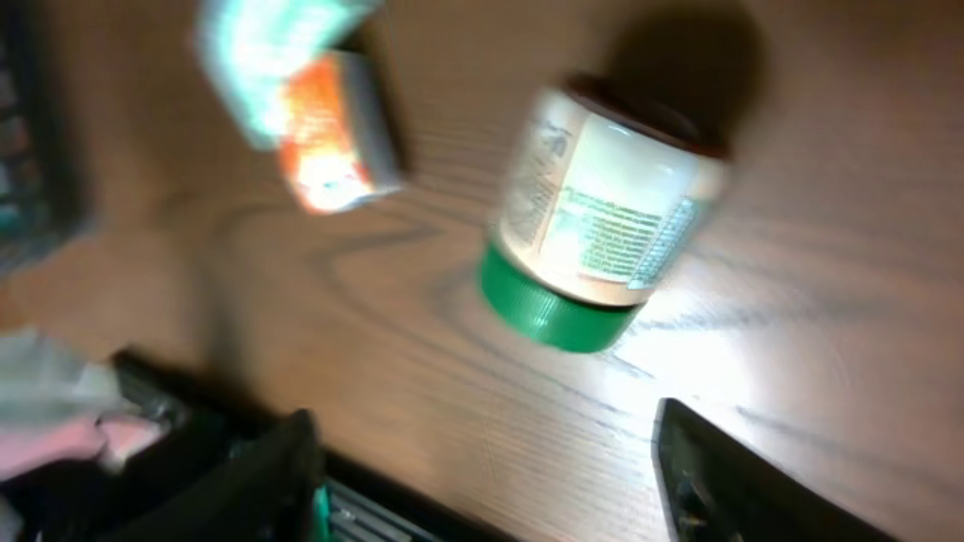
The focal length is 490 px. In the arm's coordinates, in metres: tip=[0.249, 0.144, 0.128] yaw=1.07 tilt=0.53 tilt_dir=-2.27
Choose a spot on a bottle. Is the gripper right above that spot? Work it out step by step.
Bottle: at (604, 211)
Spot straight below the gripper: (605, 301)
Error right in the picture ≈ -0.002 m
Error up in the picture ≈ 0.032 m
Picture right, in the arm's axes = (cos(yaw), sin(yaw)) = (cos(1.07), sin(1.07)) = (0.480, 0.877)
Picture up, in the arm's axes = (-sin(yaw), cos(yaw)) = (-0.877, 0.480)
Move = error right · picture right + error up · picture up = -0.002 · (0.480, 0.877) + 0.032 · (-0.877, 0.480) = (-0.029, 0.014) m
New position = tip + move = (0.249, 0.144) + (-0.029, 0.014) = (0.220, 0.158) m
Distance to move = √((-0.029)² + 0.014²) = 0.032 m
Lined up (within 0.02 m)? 0.032 ≥ 0.02, so no
